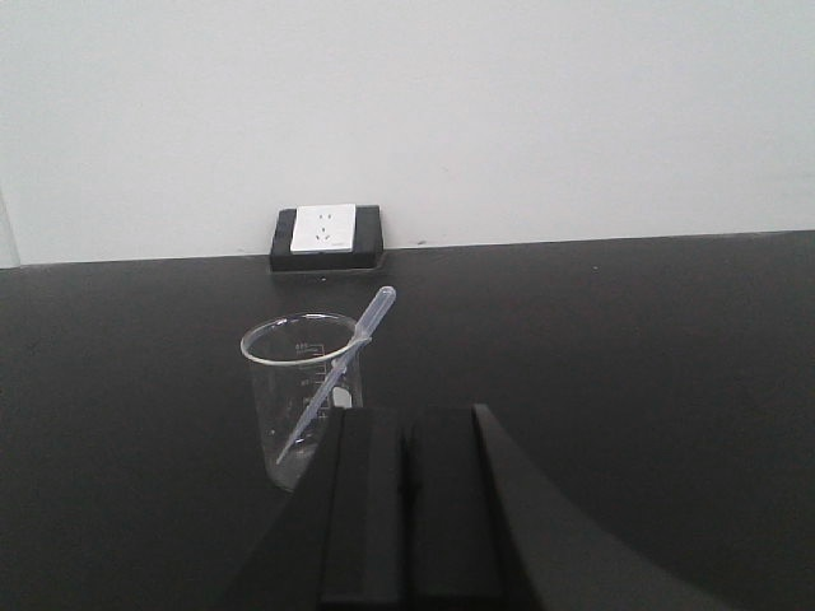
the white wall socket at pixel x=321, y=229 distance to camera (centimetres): 86
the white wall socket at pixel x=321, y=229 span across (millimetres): 84
